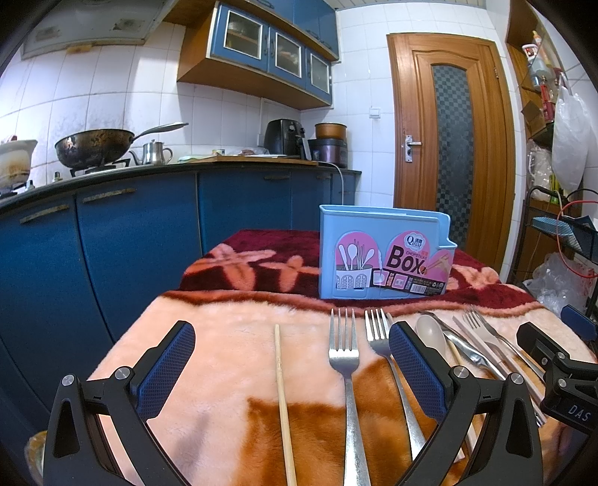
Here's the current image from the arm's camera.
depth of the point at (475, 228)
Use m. The point at (475, 228) sits about 1.140 m away.
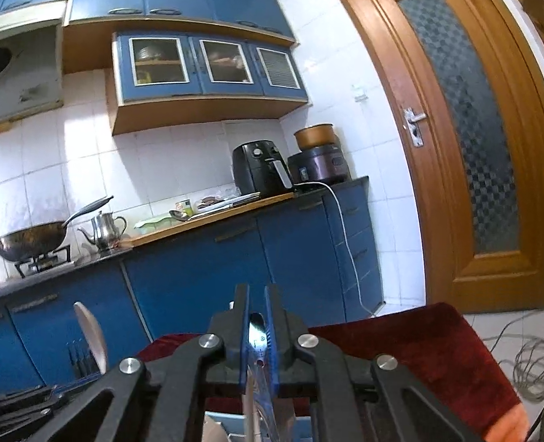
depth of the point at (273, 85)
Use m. The point at (273, 85) sits about 1.294 m away.
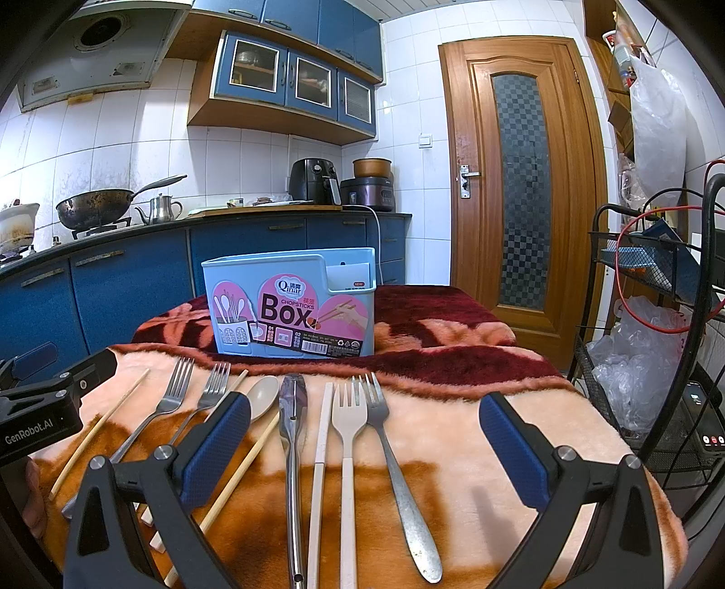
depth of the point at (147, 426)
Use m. The point at (147, 426) sits about 0.159 m away.
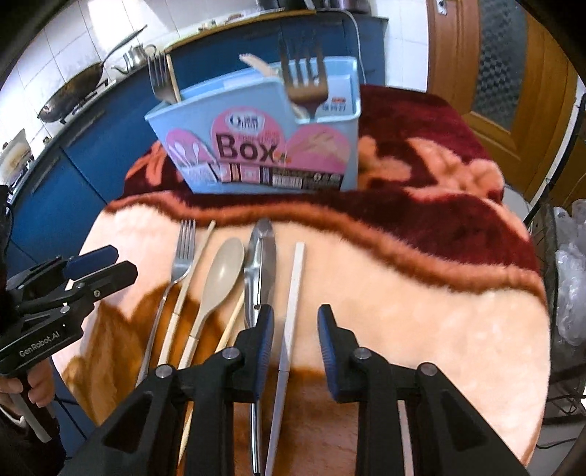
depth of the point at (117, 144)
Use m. The point at (117, 144) sits about 0.466 m away.
